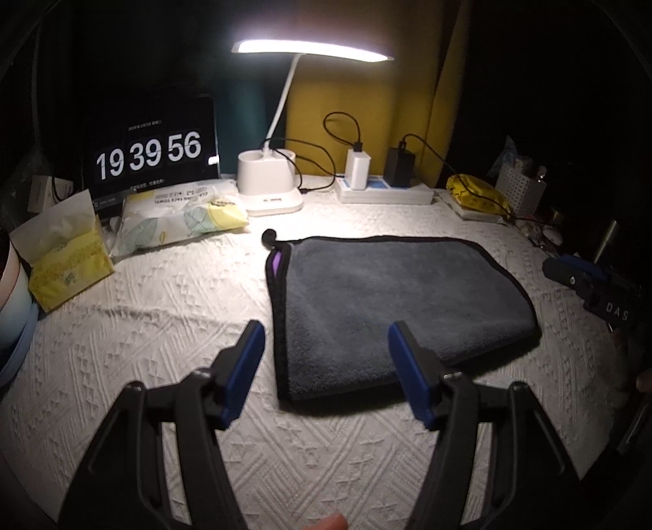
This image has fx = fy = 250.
how far away is the surface at (x=374, y=255) from the surface at (x=368, y=126)
Use inches.
~10.2 inches.
Is it more than 5 inches from the camera to the surface at (x=277, y=237)?
Yes.
what depth is the surface at (x=169, y=237) at
Use inches.
~10.4 inches.
how far is it the surface at (x=175, y=103) to the surface at (x=424, y=374)
Use inches.
~18.5 inches.
Please give distance of the surface at (x=169, y=237) from the surface at (x=494, y=340). Use inches.
~14.9 inches.
